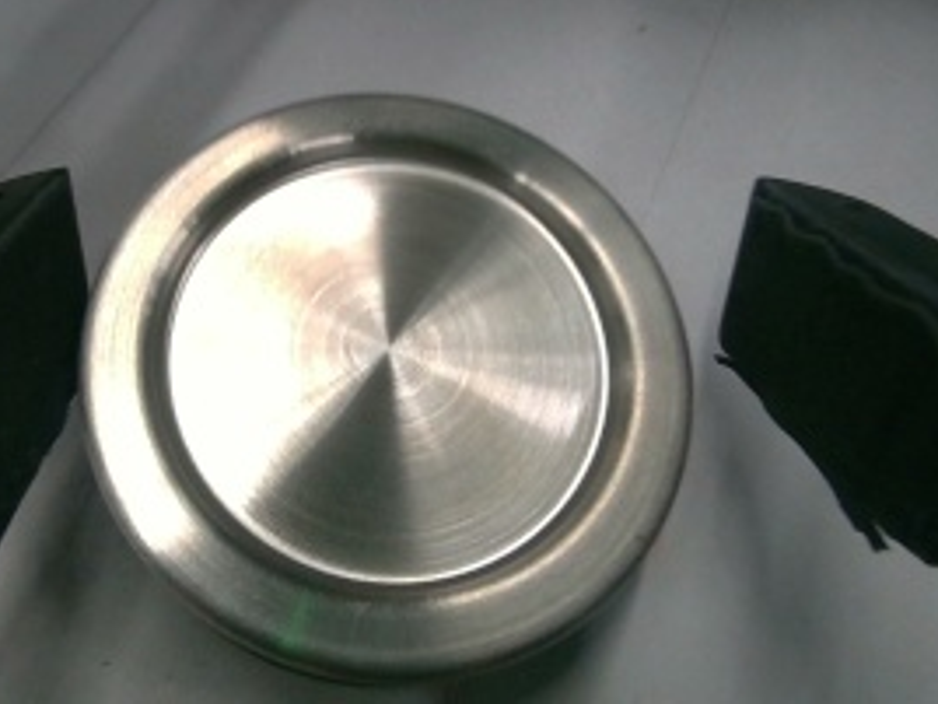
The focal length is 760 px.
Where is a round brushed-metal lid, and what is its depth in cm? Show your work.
Location: (390, 373)
Endpoints: (85, 388), (687, 388)
Size in the image = 687 - 85 = 602 px
True size ≈ 6.9 cm
Depth = focal length * true size / size in the image = 760 * 6.9 / 602 = 8.7 cm
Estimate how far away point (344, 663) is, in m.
0.077
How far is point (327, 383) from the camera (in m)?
0.089
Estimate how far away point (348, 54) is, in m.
0.133
